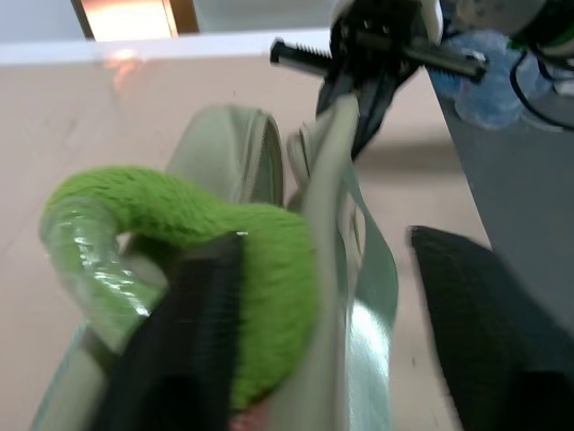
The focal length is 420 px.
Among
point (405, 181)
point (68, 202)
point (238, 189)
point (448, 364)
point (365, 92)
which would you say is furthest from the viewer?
point (405, 181)

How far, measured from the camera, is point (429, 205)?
0.339m

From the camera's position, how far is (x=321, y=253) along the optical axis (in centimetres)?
10.9

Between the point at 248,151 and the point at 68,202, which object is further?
the point at 248,151

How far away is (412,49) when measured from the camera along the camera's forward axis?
0.246 metres

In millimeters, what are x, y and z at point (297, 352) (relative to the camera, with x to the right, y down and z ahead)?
(3, 33, 99)

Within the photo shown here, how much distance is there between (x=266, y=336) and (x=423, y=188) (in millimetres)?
293

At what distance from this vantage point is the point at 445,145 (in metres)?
0.401

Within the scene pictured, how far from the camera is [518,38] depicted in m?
0.304

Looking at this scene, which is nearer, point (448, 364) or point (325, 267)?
point (448, 364)

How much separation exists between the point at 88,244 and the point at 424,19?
23.6cm

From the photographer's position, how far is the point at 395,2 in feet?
0.785

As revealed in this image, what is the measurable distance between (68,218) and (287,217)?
52 millimetres

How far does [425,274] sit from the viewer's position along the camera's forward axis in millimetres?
87

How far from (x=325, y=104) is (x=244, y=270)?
0.180 metres

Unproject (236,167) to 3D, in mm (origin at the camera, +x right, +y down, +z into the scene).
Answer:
(-18, -17, 151)

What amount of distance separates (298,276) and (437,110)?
0.398 meters

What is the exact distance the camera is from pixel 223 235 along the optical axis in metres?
0.101

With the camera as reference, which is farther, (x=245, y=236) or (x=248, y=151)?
(x=248, y=151)

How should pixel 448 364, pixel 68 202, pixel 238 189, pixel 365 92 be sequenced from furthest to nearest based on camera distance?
pixel 365 92 → pixel 238 189 → pixel 68 202 → pixel 448 364

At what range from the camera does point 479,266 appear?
76mm

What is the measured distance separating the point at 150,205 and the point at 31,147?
0.408 metres

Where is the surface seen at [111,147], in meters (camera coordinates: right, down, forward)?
(-0.178, -0.069, 0.428)
